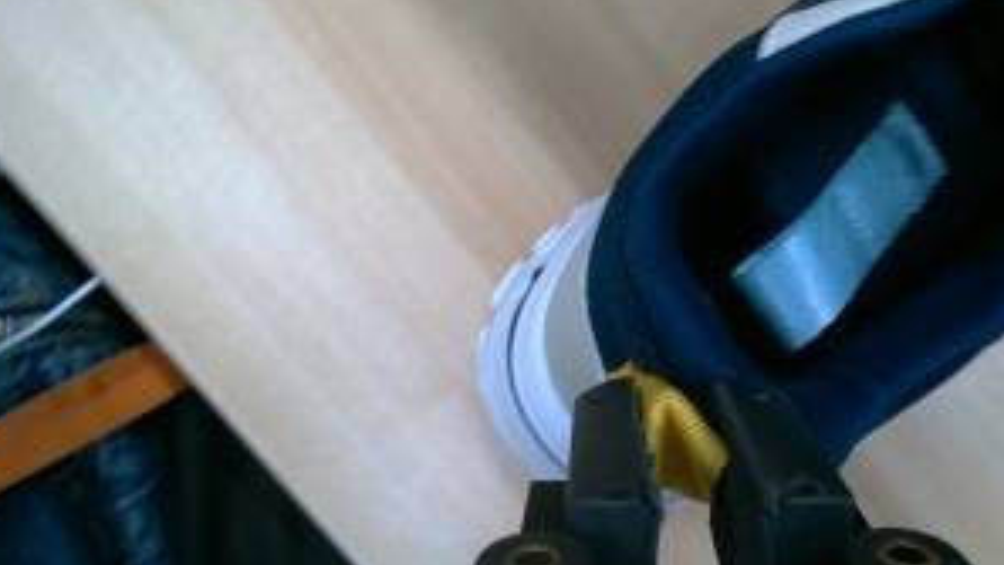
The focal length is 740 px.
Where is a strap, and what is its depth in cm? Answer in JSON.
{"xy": [133, 380], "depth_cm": 24.0}
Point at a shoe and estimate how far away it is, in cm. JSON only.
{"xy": [850, 214], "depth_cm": 11.5}
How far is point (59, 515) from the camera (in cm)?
21.9
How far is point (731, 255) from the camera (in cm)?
12.3
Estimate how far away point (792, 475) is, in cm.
7.5
